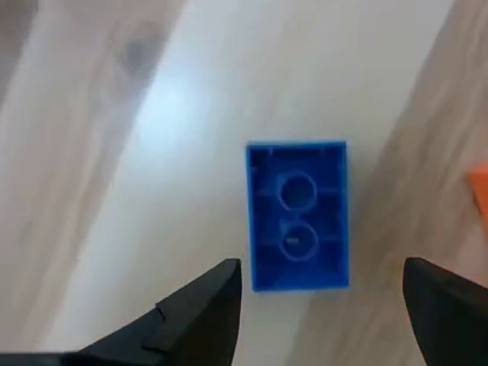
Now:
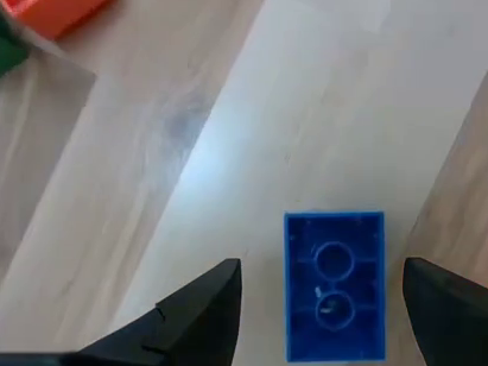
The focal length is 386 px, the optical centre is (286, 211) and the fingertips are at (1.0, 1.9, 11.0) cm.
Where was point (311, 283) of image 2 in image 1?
[275, 215]
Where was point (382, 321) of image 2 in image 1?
[346, 251]
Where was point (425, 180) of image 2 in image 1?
[390, 110]
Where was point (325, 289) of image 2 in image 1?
[289, 221]
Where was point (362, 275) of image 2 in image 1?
[326, 206]
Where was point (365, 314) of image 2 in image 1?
[328, 244]
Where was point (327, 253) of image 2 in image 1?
[289, 184]
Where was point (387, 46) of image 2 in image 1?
out of view
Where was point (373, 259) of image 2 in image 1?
[336, 190]
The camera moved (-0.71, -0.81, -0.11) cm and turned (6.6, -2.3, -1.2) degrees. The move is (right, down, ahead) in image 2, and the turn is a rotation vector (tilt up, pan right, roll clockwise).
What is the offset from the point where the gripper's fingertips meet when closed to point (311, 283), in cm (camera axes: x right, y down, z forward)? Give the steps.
Match in image 1: (275, 215)
Lens distortion: small
With the camera's turn undone = (275, 215) rotated by (-6.6, 2.3, 1.2) degrees = (290, 260)
Disparity in y = 260 - 283 = -23 px
Pixels from centre = 260 - 211 = 49 px
Depth = (focal length · move down - pixels from centre · move ahead) / disparity = (386 · (-0.81) - 49 · (-0.11)) / (-23) = (-312.66 - (-5.39)) / (-23) = -307.27 / (-23) = 13.4 cm
Right of the camera = (x - centre x) · depth / focal length = (311 - 286) · 13.4 / 386 = 0.9 cm
Down from the camera = (y - centre y) · depth / focal length = (283 - 211) · 13.4 / 386 = 2.5 cm
From the fingertips = (right, down, depth) - fingertips = (0.9, 2.5, 13.4) - (1.0, 1.9, 11.0) = (-0.1, 0.6, 2.4) cm
Between the fingers? no
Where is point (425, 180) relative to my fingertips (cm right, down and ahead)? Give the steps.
Match in image 1: (390, 110)
Lens distortion: small
With the camera's turn undone = (390, 110) rotated by (-6.6, 2.3, 1.2) degrees = (406, 158)
Disparity in y = 158 - 180 = -22 px
Pixels from centre = 158 - 211 = -53 px
Depth = (focal length · move down - pixels from centre · move ahead) / disparity = (386 · (-0.81) - (-53) · (-0.11)) / (-22) = (-312.66 - 5.83) / (-22) = -318.49 / (-22) = 14.5 cm
Right of the camera = (x - centre x) · depth / focal length = (425 - 286) · 14.5 / 386 = 5.2 cm
Down from the camera = (y - centre y) · depth / focal length = (180 - 211) · 14.5 / 386 = -1.2 cm
From the fingertips = (right, down, depth) - fingertips = (5.2, -1.2, 14.5) - (1.0, 1.9, 11.0) = (4.2, -3.1, 3.5) cm
Between the fingers? no
